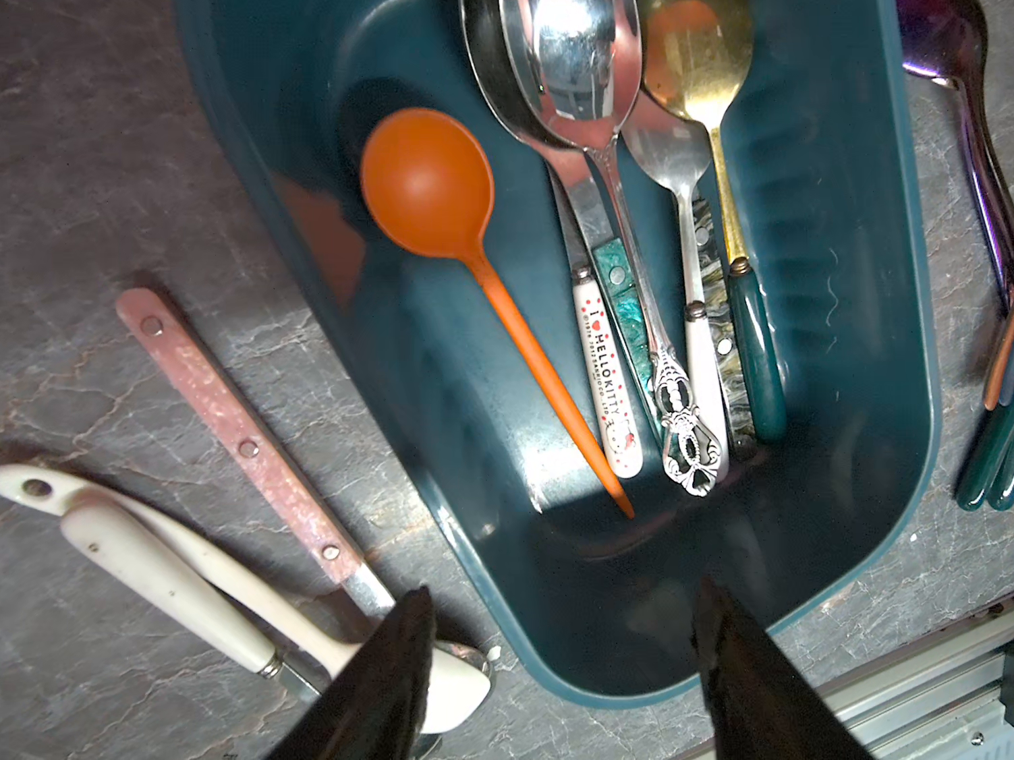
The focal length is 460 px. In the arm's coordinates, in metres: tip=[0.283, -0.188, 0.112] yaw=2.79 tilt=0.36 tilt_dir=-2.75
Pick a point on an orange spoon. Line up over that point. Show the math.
Orange spoon: pixel (428, 183)
Where the gripper would land: (502, 430)
Error right in the picture ~ -0.023 m
Error up in the picture ~ 0.089 m
Picture right, in the arm's axes = (cos(yaw), sin(yaw)) = (cos(2.79), sin(2.79)) = (-0.939, 0.344)
Picture up, in the arm's axes = (-sin(yaw), cos(yaw)) = (-0.344, -0.939)
Move = error right * picture right + error up * picture up = -0.023 * (-0.939, 0.344) + 0.089 * (-0.344, -0.939) = (-0.009, -0.091) m
Goal = tip + move = (0.283, -0.188) + (-0.009, -0.091) = (0.274, -0.279) m
Distance to move = sqrt((-0.009)**2 + (-0.091)**2) = 0.091 m
Lined up to begin with (within 0.02 m)? 0.091 >= 0.02, so no
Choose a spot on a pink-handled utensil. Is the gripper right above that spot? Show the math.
Pink-handled utensil: pixel (239, 428)
Where the gripper would land: (502, 430)
Error right in the picture ~ -0.089 m
Error up in the picture ~ 0.014 m
Picture right, in the arm's axes = (cos(yaw), sin(yaw)) = (cos(2.79), sin(2.79)) = (-0.939, 0.344)
Picture up, in the arm's axes = (-sin(yaw), cos(yaw)) = (-0.344, -0.939)
Move = error right * picture right + error up * picture up = -0.089 * (-0.939, 0.344) + 0.014 * (-0.344, -0.939) = (0.079, -0.044) m
Goal = tip + move = (0.283, -0.188) + (0.079, -0.044) = (0.362, -0.232) m
Distance to move = sqrt(0.079**2 + (-0.044)**2) = 0.090 m
Lined up (within 0.02 m)? 0.090 >= 0.02, so no
